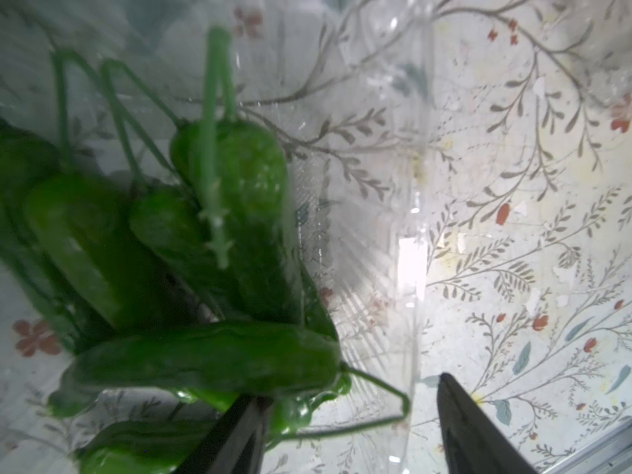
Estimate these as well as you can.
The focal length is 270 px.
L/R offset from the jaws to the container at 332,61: Left by 0.007 m.
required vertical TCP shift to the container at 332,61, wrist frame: Up by 0.098 m.
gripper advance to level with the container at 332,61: 0.052 m.
